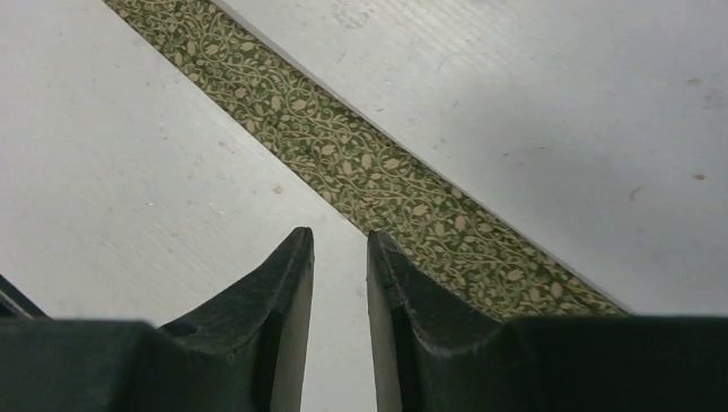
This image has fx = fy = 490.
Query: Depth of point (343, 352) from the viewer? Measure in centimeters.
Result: 30.4 cm.
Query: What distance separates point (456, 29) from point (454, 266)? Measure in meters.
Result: Roughly 0.125 m.
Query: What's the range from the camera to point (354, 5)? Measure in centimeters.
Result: The camera is 25.4 cm from point (354, 5).
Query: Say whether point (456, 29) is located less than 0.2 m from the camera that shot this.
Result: No.
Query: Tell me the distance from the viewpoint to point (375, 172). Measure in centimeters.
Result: The camera is 27.0 cm from point (375, 172).
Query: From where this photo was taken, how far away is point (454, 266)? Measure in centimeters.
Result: Approximately 27.0 cm.
